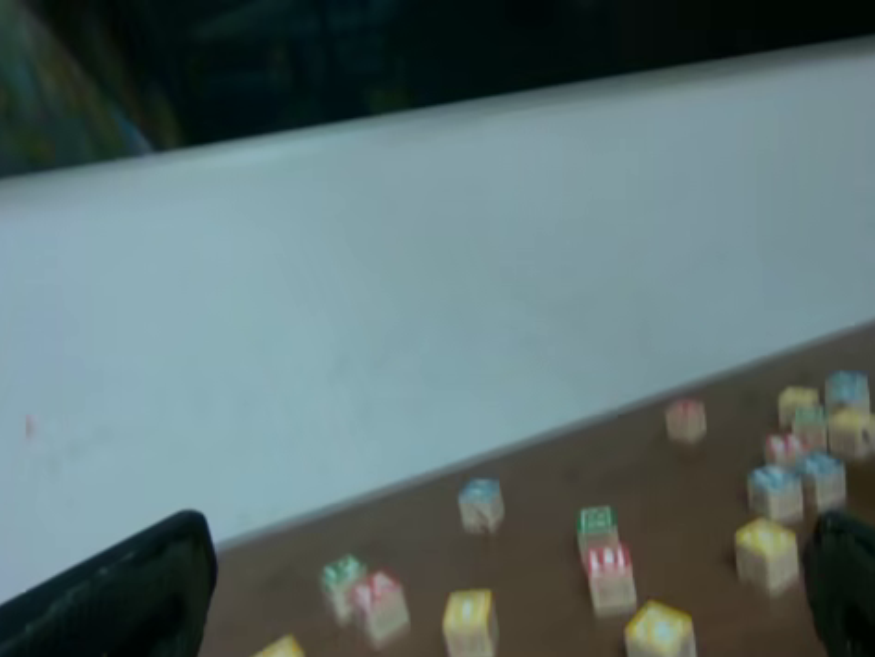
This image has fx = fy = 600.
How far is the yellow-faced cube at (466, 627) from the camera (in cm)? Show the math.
Physical span ≈ 3.4 cm
Endpoints: (444, 627), (496, 627)
Span in pixels = 496 − 444 = 52 px
Depth = focal length × physical span ÷ span in pixels = 600 × 3.4 ÷ 52 = 39.2 cm
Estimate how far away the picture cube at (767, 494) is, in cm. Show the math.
Physical span ≈ 3.9 cm
Endpoints: (748, 494), (801, 494)
Span in pixels = 801 − 748 = 53 px
Depth = focal length × physical span ÷ span in pixels = 600 × 3.9 ÷ 53 = 44.2 cm
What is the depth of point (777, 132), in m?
0.753
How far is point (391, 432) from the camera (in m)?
0.641
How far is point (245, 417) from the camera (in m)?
0.589
